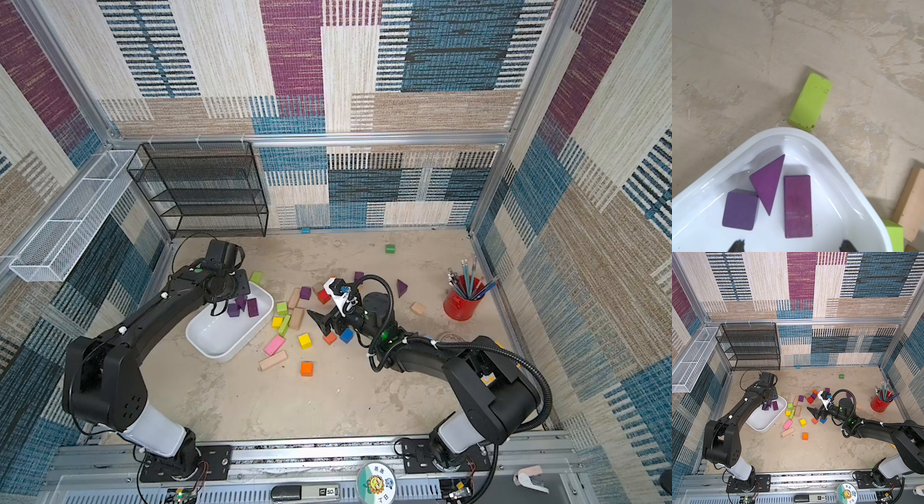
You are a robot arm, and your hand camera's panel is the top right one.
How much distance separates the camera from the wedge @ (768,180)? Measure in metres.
0.185 m

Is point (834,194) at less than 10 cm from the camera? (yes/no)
no

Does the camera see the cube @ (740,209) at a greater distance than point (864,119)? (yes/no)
no

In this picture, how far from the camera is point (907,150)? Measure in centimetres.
23.7 cm

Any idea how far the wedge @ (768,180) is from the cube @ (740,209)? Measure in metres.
0.036 m

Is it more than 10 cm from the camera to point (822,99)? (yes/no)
yes

